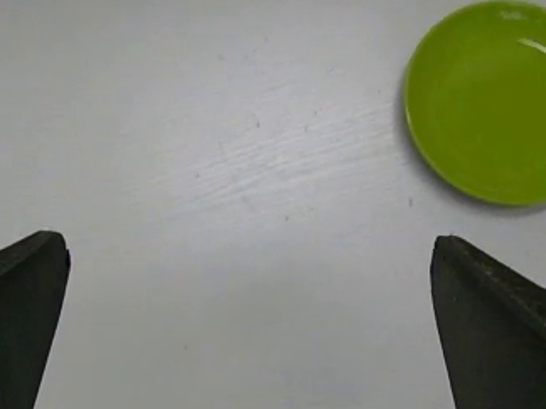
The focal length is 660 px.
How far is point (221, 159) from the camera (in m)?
0.49
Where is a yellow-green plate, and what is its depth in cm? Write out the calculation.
Position in the image: (511, 110)
Opposite edges: (510, 0), (510, 204)
Size in pixels = 204 − 0 = 204 px
Actual size ≈ 15.1 cm
Distance from the camera = focal length × actual size / size in pixels = 660 × 15.1 / 204 = 48.9 cm
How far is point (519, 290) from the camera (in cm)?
10.5
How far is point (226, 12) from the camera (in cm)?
51.1
